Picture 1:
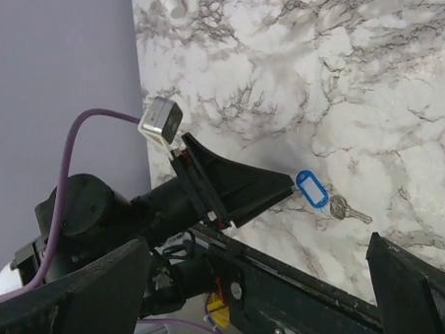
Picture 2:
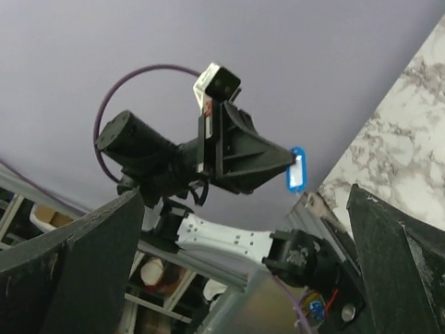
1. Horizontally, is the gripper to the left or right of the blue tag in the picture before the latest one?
left
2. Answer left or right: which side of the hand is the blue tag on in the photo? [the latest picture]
right
